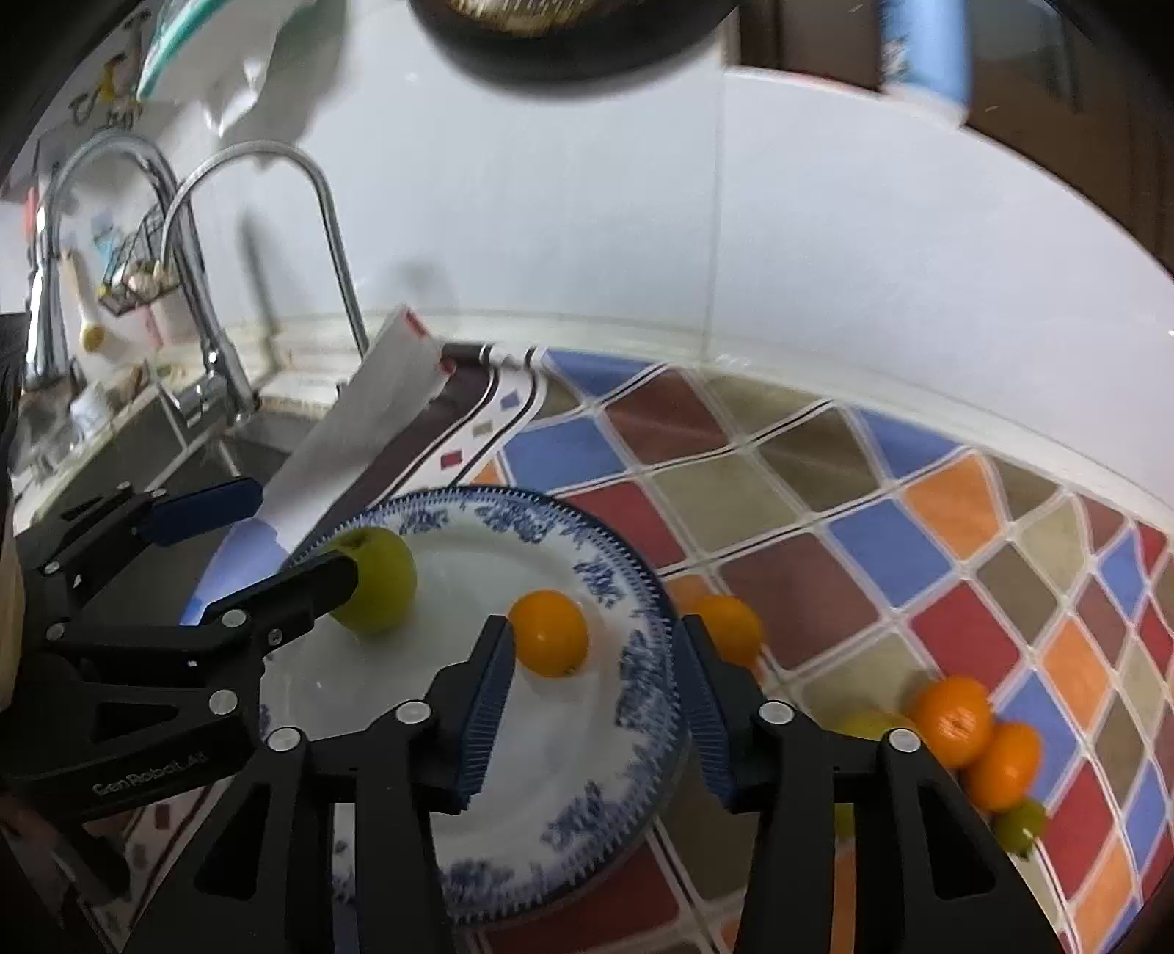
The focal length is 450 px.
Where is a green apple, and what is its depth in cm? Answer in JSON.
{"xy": [378, 587], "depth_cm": 17.7}
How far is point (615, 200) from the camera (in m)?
0.245
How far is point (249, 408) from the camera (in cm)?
40.9
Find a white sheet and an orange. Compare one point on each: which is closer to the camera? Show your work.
White sheet: at (367, 434), depth ≈ 29.3 cm
Orange: at (550, 632), depth ≈ 17.2 cm
Comparison: 17.2 < 29.3
Closer to the camera: orange
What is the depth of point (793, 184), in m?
0.197
